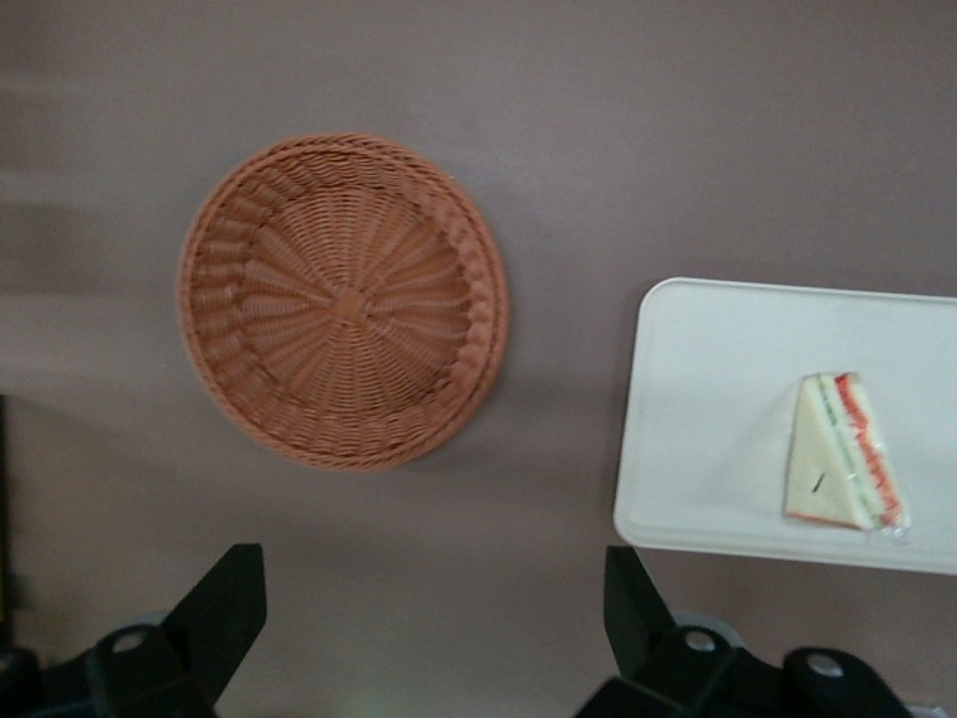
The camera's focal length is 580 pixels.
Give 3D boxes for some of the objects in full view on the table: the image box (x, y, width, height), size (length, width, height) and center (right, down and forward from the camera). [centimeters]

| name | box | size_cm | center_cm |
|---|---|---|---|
| brown wicker basket | [178, 135, 330, 335] | [28.4, 27.8, 6.0] | [-11.7, -4.6, 52.8] |

